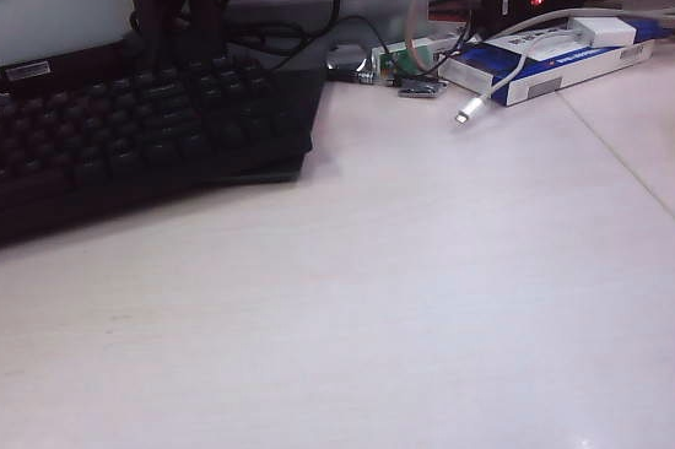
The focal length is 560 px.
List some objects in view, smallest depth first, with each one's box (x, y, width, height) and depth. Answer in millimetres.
1. white charging cable: [455, 29, 128, 95], 457 mm
2. blue and white box: [441, 28, 214, 78], 501 mm
3. white power adapter: [568, 17, 69, 31], 516 mm
4. black cable: [226, 22, 84, 34], 545 mm

